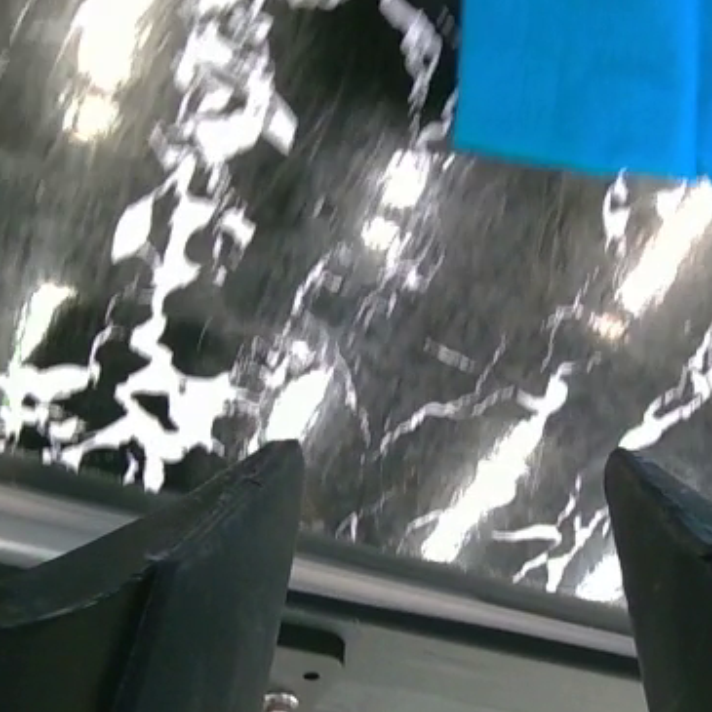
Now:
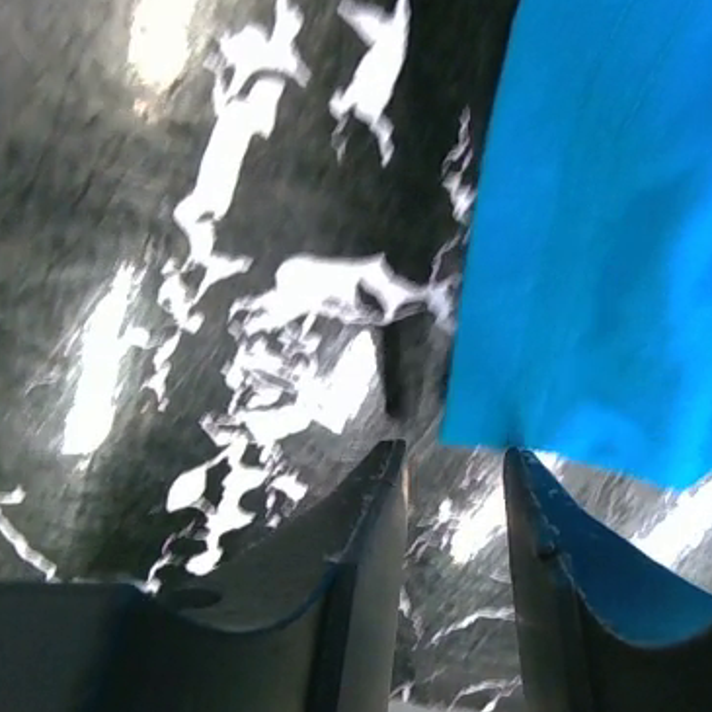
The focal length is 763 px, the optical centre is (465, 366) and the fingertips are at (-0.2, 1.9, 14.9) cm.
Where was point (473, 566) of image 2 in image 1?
[419, 341]
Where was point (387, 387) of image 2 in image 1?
[335, 90]
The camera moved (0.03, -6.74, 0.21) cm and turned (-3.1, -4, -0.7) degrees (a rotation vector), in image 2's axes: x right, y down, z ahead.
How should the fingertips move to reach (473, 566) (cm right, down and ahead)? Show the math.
Match in image 1: (419, 341)
Lens distortion: small
Without the rotation = (419, 341) rotated by (3.1, 4, 0.7) degrees = (473, 299)
Parallax in y = 299 - 566 = -267 px
Pixels from centre = 299 - 366 = -67 px
Depth = (focal length × move down - pixels from centre × move ahead) / parallax = (763 × (-6.74) - (-67) × 0.21) / (-267) = (-5142.62 - (-14.07)) / (-267) = -5128.55 / (-267) = 19.2 cm
Right of the camera = (x - centre x) × depth / focal length = (473 - 465) × 19.2 / 763 = 0.2 cm
Down from the camera = (y - centre y) × depth / focal length = (566 - 366) × 19.2 / 763 = 5.0 cm
Offset = (right, down, depth) - fingertips = (0.2, 5.0, 19.2) - (-0.2, 1.9, 14.9) = (0.4, 3.1, 4.3) cm
Would the fingertips close on that exact spot? no
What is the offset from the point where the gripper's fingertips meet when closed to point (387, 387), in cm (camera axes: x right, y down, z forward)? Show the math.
Match in image 1: (335, 90)
Lens distortion: small
Without the rotation = (335, 90) rotated by (3.1, 4, 0.7) degrees = (391, 44)
Parallax in y = 44 - 387 = -343 px
Pixels from centre = 44 - 366 = -322 px
Depth = (focal length × move down - pixels from centre × move ahead) / parallax = (763 × (-6.74) - (-322) × 0.21) / (-343) = (-5142.62 - (-67.62)) / (-343) = -5075 / (-343) = 14.8 cm
Right of the camera = (x - centre x) × depth / focal length = (387 - 465) × 14.8 / 763 = -1.5 cm
Down from the camera = (y - centre y) × depth / focal length = (387 - 366) × 14.8 / 763 = 0.4 cm
Offset = (right, down, depth) - fingertips = (-1.5, 0.4, 14.8) - (-0.2, 1.9, 14.9) = (-1.3, -1.5, -0.1) cm
Would the fingertips close on that exact spot? maybe
